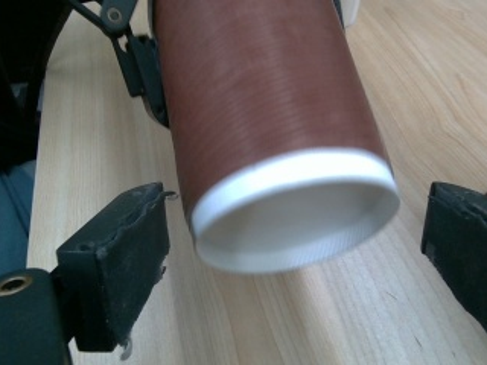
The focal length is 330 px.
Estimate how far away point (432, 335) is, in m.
0.172
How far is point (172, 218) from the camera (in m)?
0.223
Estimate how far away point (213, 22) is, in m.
0.100
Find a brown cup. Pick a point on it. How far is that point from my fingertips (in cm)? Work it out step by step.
Where the fingertips would meet: pixel (294, 201), depth ≈ 11.2 cm
Brown cup: pixel (288, 189), depth ≈ 8.4 cm
Forward = object depth - fingertip depth = 8.4 - 11.2 = -2.8 cm
Right of the fingertips ≈ -0.4 cm
Down from the fingertips ≈ -0.5 cm
Distance = √(forward² + right² + down²) = √((-2.8)² + (-0.4)² + (-0.5)²) = 2.9 cm
